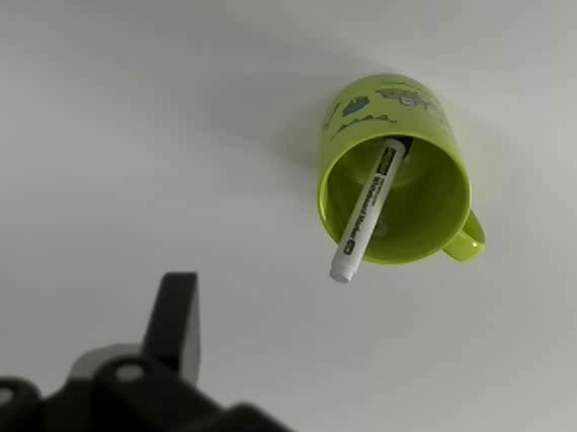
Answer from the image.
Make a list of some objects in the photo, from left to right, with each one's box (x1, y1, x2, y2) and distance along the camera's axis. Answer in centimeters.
green mug: [318, 74, 485, 264], 45.9 cm
white marker pen: [330, 138, 411, 283], 41.3 cm

